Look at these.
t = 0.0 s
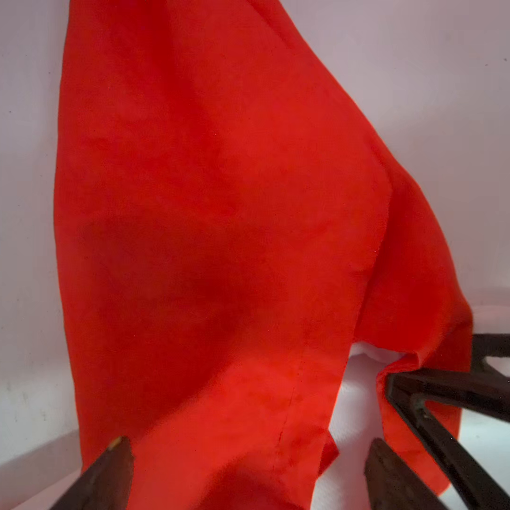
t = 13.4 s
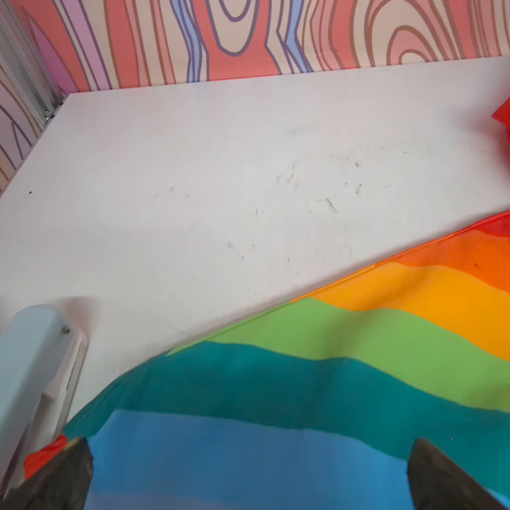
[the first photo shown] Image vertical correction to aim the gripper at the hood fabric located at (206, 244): Up
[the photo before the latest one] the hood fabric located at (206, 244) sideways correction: 2 centimetres left
